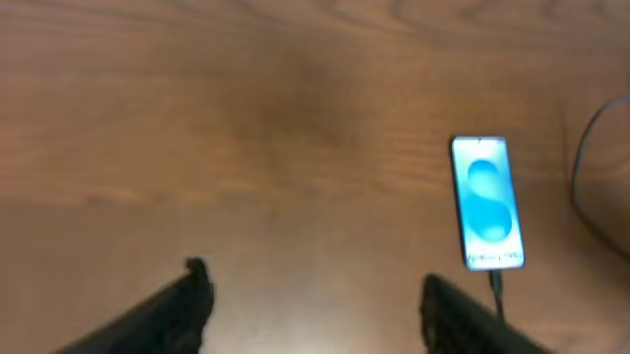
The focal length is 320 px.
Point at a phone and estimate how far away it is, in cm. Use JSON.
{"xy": [493, 250], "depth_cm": 37.1}
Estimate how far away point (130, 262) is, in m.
0.314
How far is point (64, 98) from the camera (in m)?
0.337
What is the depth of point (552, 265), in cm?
38.4
